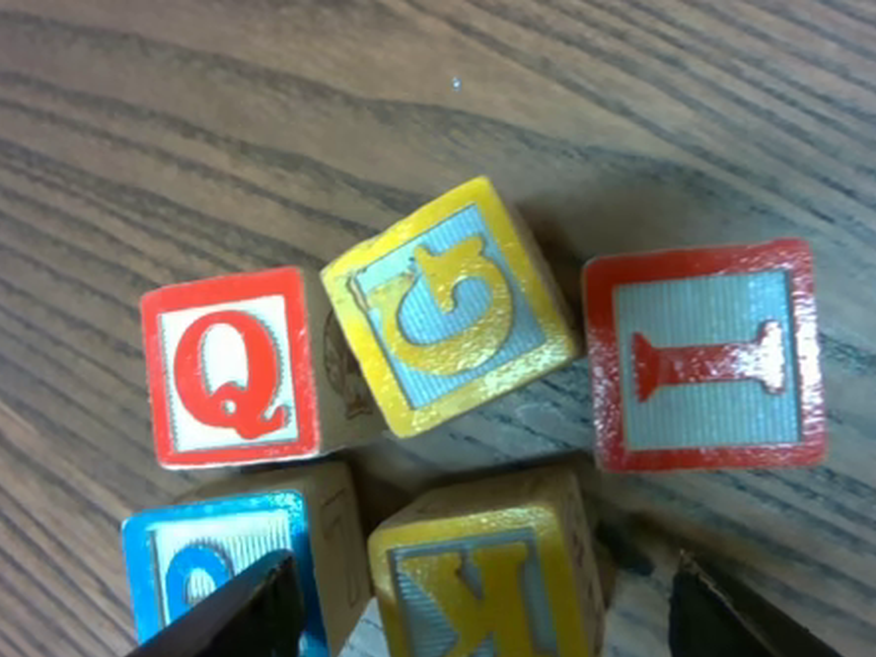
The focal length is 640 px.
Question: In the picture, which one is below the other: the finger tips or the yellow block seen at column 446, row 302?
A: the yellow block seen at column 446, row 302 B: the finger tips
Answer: B

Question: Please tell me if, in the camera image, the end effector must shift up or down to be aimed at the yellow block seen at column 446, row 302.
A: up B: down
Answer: A

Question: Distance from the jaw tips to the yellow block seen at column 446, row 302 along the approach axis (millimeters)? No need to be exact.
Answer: 14 mm

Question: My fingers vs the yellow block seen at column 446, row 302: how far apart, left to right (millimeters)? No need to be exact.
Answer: 5 mm left

